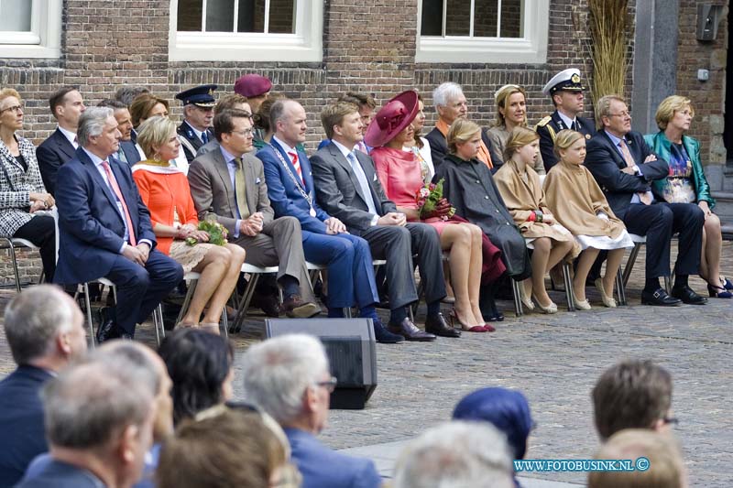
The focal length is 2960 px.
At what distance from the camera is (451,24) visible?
30578mm

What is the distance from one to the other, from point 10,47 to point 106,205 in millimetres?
6406

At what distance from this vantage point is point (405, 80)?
29.2 m

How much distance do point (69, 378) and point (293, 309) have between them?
12709 millimetres

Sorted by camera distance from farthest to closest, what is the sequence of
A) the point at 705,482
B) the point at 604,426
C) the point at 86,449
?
1. the point at 705,482
2. the point at 604,426
3. the point at 86,449

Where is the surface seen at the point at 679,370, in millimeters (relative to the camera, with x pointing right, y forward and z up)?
(1894, 17891, -765)

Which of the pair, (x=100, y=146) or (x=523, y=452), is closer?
(x=523, y=452)

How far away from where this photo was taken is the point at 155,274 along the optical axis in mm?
17594

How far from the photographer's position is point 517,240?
70.4 ft

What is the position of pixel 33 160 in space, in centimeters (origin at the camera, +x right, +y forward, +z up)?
(-229, 2033, 57)

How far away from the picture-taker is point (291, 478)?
20.5 ft

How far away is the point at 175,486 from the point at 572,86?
62.8ft

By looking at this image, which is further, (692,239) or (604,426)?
(692,239)

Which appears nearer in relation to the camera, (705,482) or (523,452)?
(523,452)

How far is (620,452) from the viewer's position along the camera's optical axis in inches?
233

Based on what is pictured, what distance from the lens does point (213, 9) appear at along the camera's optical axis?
26672 mm

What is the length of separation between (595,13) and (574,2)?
1.04 feet

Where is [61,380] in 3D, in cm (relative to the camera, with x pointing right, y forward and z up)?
(-63, 616, -28)

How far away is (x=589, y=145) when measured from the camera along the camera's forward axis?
23.7 metres

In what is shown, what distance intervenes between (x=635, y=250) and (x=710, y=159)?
14.7m

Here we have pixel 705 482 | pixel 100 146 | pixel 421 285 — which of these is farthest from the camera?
pixel 421 285

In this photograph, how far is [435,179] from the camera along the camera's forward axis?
21562 mm

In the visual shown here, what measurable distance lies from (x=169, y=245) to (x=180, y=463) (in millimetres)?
12700
